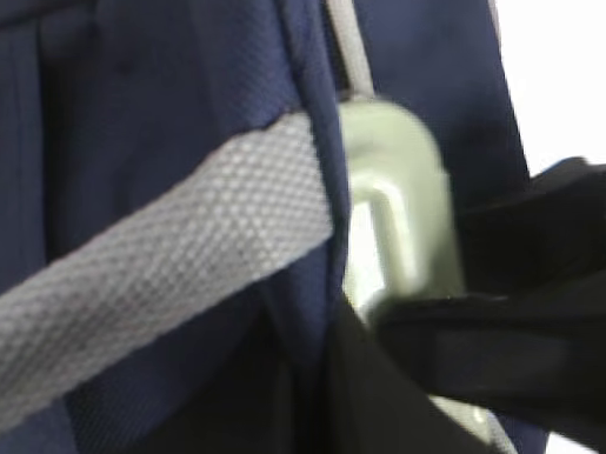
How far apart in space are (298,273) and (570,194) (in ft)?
0.444

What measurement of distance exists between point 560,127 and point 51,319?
17.71 inches

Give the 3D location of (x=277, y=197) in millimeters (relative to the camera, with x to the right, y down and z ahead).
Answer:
(-4, -5, 88)

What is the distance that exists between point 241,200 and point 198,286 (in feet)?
0.047

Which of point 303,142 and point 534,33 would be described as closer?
point 303,142

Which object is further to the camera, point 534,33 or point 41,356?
point 534,33

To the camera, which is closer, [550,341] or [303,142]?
[303,142]

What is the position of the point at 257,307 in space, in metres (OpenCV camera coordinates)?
(-0.008, 0.014, 0.104)

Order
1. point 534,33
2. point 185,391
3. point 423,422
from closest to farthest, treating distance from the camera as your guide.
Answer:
point 423,422 → point 185,391 → point 534,33

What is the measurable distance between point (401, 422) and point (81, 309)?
0.152 feet

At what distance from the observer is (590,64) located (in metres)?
0.478

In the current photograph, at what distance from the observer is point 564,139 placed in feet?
1.497

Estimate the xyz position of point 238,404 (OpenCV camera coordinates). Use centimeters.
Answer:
(-0.8, 2.2, 7.5)

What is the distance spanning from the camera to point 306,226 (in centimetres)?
9.2

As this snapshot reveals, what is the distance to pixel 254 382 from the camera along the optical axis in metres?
0.081

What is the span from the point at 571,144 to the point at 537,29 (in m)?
0.094

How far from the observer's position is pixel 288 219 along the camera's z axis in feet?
0.294

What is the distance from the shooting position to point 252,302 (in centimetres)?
10.4

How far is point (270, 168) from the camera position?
8.7cm

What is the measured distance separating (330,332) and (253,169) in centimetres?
3.1

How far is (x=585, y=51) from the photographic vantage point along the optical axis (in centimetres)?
47.5

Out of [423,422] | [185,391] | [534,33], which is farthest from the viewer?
[534,33]

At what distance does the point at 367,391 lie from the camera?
0.262 feet
